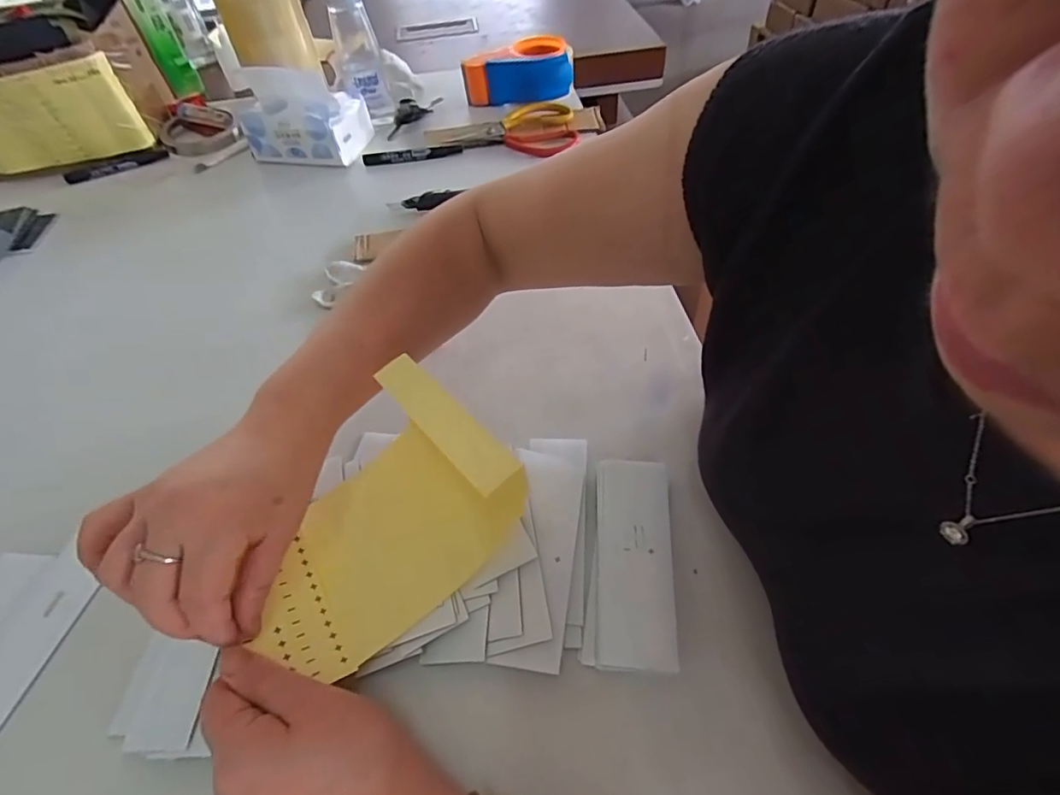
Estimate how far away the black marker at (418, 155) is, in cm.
70.9
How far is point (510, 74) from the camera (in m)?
0.759
